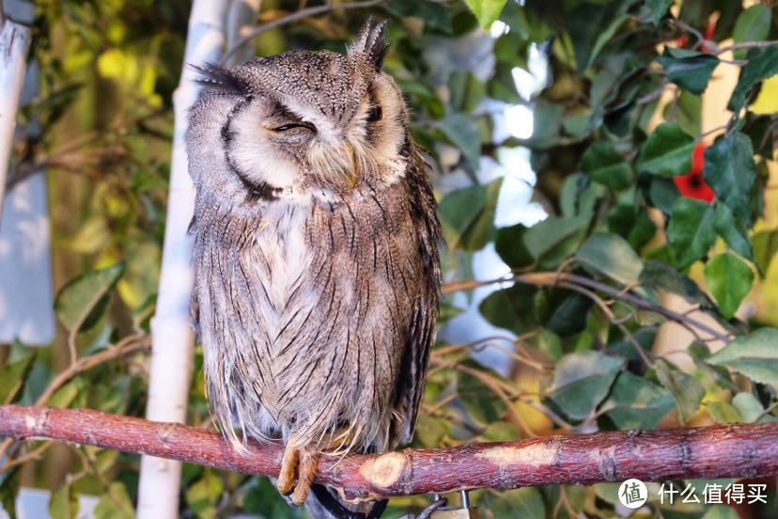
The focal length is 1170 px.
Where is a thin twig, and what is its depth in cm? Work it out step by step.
Pixel: (595, 286)
Opposite edges: (448, 283), (730, 339)
Span in the image = √((730 - 448)² + (339 - 283)²) = 288 px
True span ≈ 15.8 cm
Depth = focal length · true span / span in the image = 1170 · 15.8 / 288 = 64.2 cm
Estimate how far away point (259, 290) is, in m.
0.578
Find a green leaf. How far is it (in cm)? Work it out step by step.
Pixel: (731, 172)
Opposite edges: (726, 135), (739, 219)
Span in the image = √((739 - 726)² + (219 - 135)²) = 85 px
True span ≈ 4.0 cm
Depth = focal length · true span / span in the image = 1170 · 4.0 / 85 = 55.1 cm
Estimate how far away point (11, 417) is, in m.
0.588
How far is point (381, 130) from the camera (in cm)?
57.5
